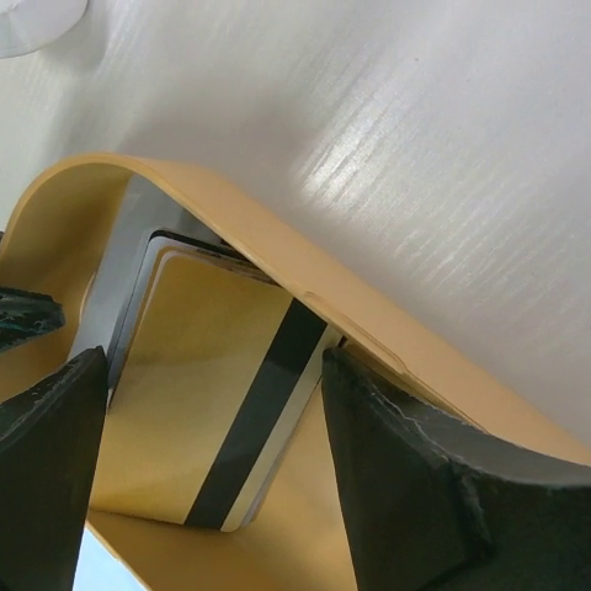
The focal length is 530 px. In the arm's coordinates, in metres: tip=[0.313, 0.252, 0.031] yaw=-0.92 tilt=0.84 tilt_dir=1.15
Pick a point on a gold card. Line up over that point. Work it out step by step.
Gold card: pixel (179, 383)
Spot straight below the gripper: (211, 357)
Error right in the picture ≈ -0.006 m
Error up in the picture ≈ -0.007 m
Picture right, in the arm's axes = (cos(yaw), sin(yaw)) = (cos(-0.92), sin(-0.92)) = (0.606, -0.796)
Picture up, in the arm's axes = (-sin(yaw), cos(yaw)) = (0.796, 0.606)
Move = error right × picture right + error up × picture up = -0.006 × (0.606, -0.796) + (-0.007) × (0.796, 0.606) = (-0.009, 0.001) m
New position = tip + move = (0.313, 0.252) + (-0.009, 0.001) = (0.304, 0.253) m
Distance to move = √((-0.009)² + 0.001²) = 0.009 m
Lined up to begin with (within 0.02 m)? 0.009 < 0.02, so yes
